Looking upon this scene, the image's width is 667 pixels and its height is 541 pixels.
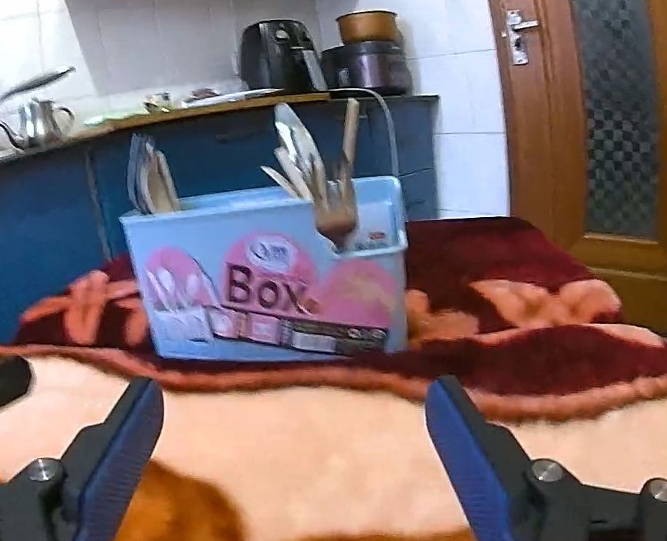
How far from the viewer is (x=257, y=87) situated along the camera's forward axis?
1274 millimetres

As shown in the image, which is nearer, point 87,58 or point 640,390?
point 640,390

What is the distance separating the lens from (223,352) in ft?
0.98

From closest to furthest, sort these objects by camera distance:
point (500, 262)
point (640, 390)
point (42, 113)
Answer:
1. point (640, 390)
2. point (500, 262)
3. point (42, 113)

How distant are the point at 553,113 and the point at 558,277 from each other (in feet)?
3.60

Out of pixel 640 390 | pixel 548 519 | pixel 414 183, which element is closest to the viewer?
pixel 548 519

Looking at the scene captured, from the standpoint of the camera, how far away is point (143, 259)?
287 mm

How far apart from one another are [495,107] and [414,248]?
46.30 inches

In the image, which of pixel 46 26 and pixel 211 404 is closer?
pixel 211 404

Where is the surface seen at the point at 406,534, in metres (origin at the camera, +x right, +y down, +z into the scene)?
(0.031, 0.105, 0.151)

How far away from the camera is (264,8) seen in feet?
4.95

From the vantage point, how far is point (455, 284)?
0.38 meters

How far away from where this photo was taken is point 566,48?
43.03 inches

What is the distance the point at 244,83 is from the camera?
132.4cm

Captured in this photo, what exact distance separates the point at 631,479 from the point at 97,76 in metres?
1.45

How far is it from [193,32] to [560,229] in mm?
1413

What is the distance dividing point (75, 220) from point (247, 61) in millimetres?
849

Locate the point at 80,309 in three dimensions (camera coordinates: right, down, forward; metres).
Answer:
(-0.263, 0.041, 0.405)

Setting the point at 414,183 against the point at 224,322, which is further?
the point at 414,183

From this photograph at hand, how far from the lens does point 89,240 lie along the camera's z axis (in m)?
0.74

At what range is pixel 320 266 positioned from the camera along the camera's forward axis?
0.888 ft

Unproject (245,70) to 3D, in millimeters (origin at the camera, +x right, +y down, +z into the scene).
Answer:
(-275, -652, 1306)

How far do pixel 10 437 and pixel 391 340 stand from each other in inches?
10.35
